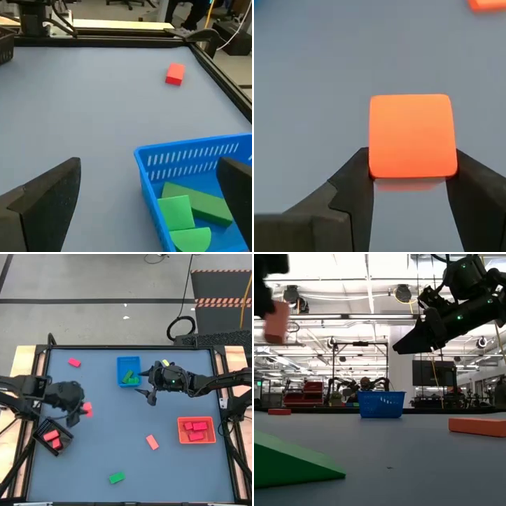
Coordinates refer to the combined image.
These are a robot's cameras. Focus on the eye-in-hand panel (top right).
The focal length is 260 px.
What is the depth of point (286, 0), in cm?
29.2
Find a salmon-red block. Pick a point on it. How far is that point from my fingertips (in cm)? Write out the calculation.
Where the fingertips would meet: at (410, 159), depth ~ 11.0 cm
Salmon-red block: at (413, 136), depth ~ 9.1 cm
Forward = object depth - fingertip depth = 9.1 - 11.0 = -1.9 cm
Right of the fingertips ~ -0.1 cm
Down from the fingertips ~ -1.1 cm
Straight-line distance = sqrt(forward**2 + right**2 + down**2) = sqrt((-1.9)**2 + (-0.1)**2 + (-1.1)**2) = 2.2 cm
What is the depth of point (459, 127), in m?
0.298
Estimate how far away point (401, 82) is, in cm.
29.7
